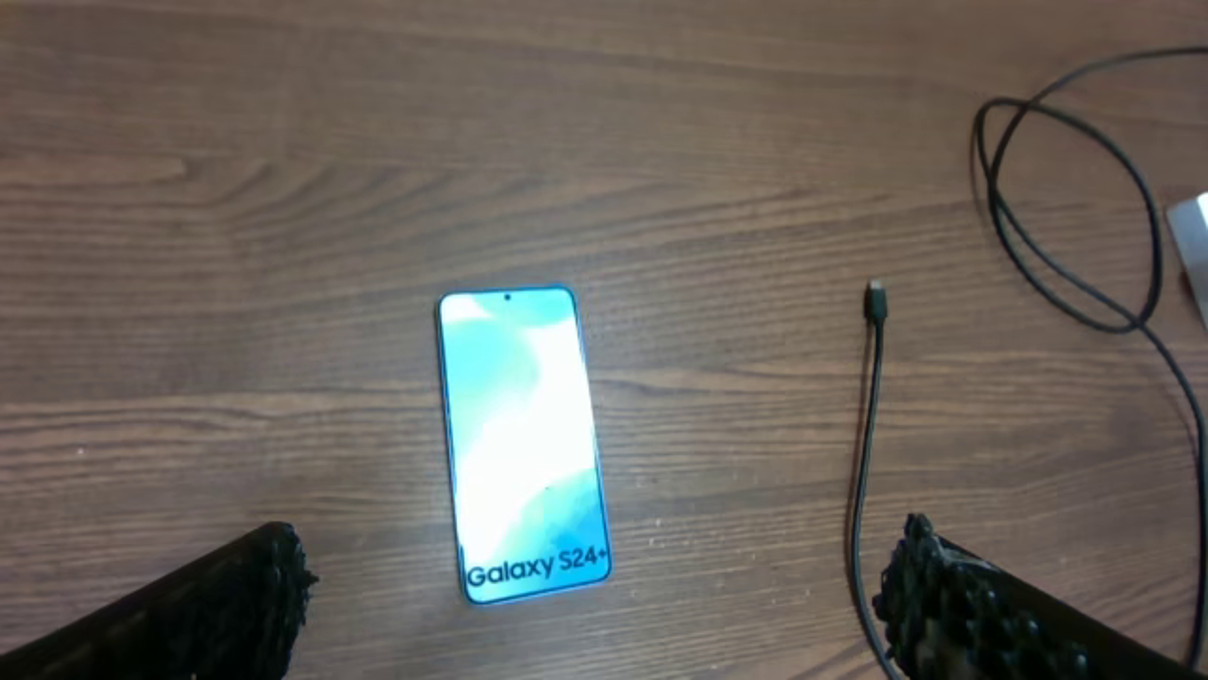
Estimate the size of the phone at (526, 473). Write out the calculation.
Actual span: about 15.7 cm
Edge pixels: (509, 289), (538, 594)
Span in pixels = sqrt((538 - 509)^2 + (594 - 289)^2) = 306 px
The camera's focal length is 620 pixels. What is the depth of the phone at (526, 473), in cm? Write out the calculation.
Distance = focal length * actual span / span in pixels = 620 * 15.7 / 306 = 31.8 cm
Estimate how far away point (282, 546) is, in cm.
9.0
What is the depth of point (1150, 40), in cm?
58.0
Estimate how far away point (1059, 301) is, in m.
0.458
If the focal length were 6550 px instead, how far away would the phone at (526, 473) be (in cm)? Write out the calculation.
Distance = focal length * actual span / span in pixels = 6550 * 15.7 / 306 = 336.1 cm
